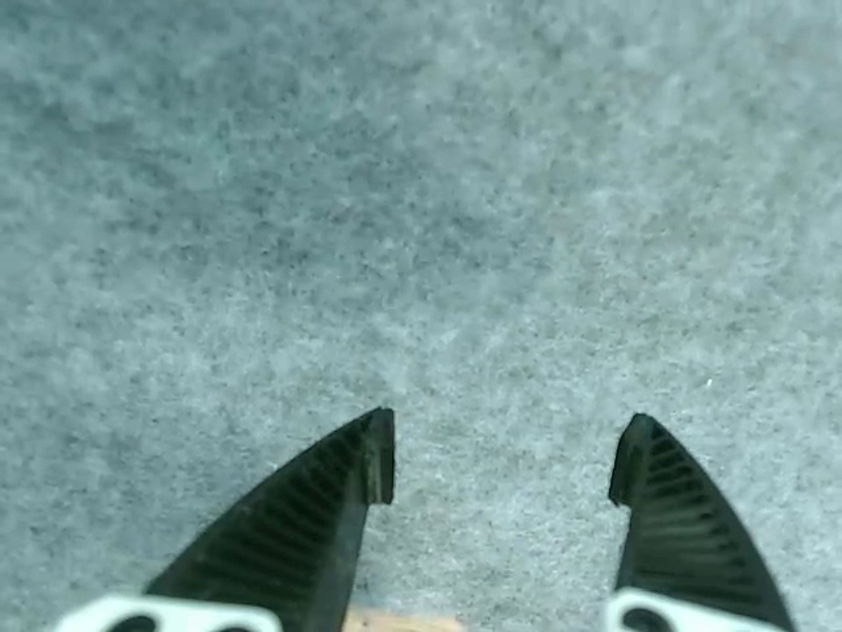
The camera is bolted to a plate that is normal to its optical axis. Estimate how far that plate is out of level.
~17 deg.
